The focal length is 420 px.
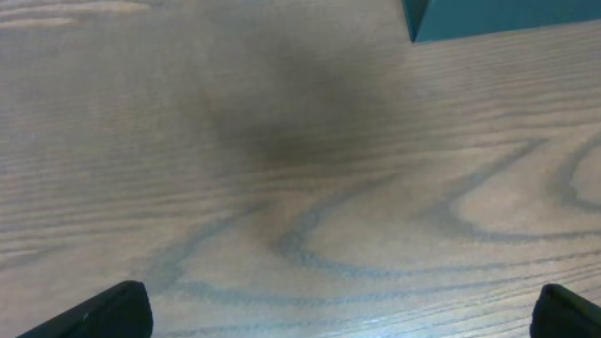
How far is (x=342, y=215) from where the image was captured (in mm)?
301

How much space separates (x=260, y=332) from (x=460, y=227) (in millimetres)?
159

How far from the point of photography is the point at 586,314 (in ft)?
0.237

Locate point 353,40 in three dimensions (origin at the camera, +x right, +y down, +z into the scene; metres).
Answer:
(0.044, -0.105, 0.333)

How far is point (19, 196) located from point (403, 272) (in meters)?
0.282

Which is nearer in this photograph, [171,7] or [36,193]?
[36,193]

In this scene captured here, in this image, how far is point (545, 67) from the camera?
0.317m

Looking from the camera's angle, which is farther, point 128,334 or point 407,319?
point 407,319

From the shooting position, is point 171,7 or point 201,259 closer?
point 201,259

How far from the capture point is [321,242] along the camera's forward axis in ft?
0.976

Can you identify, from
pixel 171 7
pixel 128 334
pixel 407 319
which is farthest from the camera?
pixel 171 7

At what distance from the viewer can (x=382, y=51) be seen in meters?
0.329

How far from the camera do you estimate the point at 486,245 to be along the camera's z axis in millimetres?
289

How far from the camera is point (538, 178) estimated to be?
0.297 metres

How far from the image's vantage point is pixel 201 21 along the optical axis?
34.5cm

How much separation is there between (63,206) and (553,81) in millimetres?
387

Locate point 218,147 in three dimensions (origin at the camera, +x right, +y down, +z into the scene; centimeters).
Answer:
(-6.1, -1.6, 31.9)

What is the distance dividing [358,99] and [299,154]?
63mm

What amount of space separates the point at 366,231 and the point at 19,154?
264 millimetres

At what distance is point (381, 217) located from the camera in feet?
0.980

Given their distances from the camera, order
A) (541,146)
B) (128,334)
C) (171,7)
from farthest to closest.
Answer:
(171,7)
(541,146)
(128,334)

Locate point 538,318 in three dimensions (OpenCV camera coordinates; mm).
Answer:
(53, 33, 88)

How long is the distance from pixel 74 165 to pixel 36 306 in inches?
3.91
